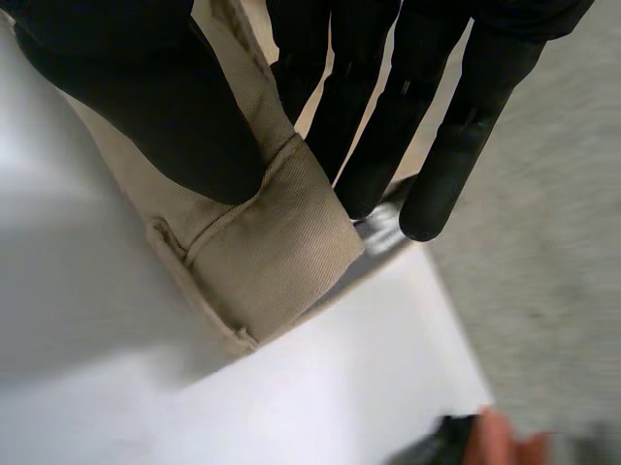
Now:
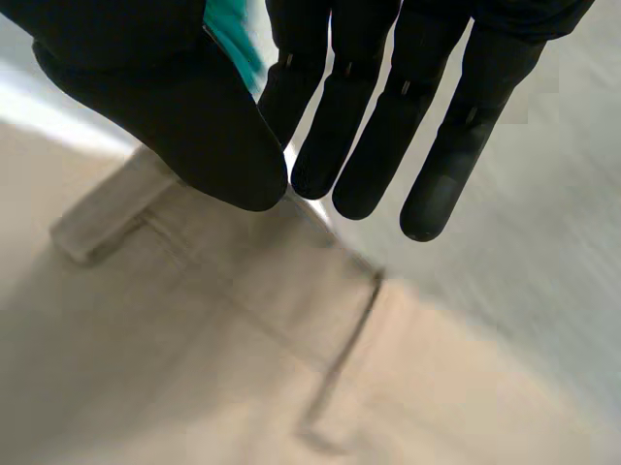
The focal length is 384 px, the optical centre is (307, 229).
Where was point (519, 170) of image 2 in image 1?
out of view
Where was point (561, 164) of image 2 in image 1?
out of view
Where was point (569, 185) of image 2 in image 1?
out of view
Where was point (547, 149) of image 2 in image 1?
out of view
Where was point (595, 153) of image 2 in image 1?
out of view
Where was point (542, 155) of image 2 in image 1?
out of view
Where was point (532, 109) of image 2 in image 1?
out of view
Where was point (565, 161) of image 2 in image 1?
out of view
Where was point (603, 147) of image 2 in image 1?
out of view
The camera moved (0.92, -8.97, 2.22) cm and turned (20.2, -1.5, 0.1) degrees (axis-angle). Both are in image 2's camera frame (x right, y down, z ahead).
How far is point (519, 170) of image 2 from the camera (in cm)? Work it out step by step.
In image 1: out of view, so can't triangulate
Estimated depth ≈ 60.4 cm
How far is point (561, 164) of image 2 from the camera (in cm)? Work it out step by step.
In image 1: out of view, so can't triangulate
Estimated depth ≈ 57.6 cm
